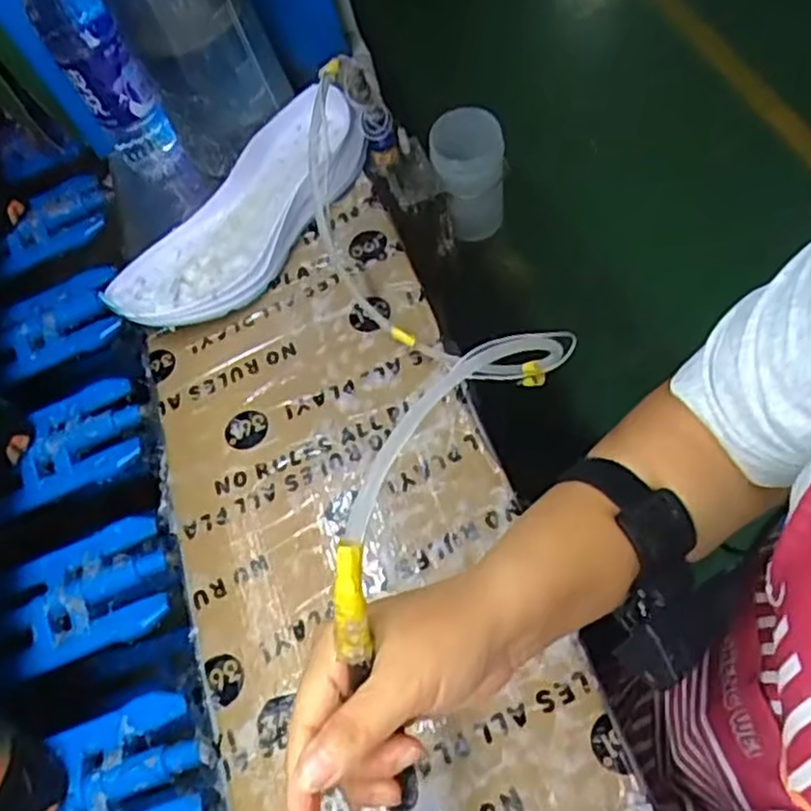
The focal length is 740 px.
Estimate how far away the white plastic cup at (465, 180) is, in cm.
81.0
